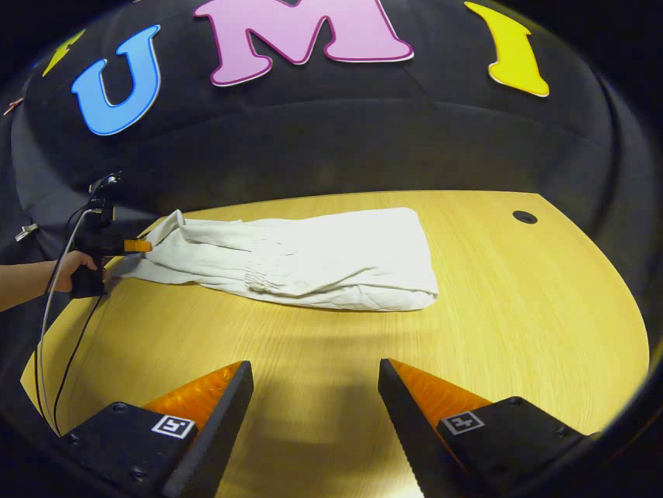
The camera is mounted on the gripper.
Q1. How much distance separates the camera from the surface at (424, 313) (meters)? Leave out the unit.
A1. 0.264

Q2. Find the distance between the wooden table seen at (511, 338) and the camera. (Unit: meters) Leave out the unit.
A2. 0.207

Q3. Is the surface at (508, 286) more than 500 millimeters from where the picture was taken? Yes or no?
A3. no

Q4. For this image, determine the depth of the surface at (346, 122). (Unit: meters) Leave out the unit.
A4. 0.403

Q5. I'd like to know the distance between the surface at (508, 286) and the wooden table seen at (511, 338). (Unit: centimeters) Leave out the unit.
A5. 9.1

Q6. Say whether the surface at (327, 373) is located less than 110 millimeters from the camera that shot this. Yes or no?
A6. no

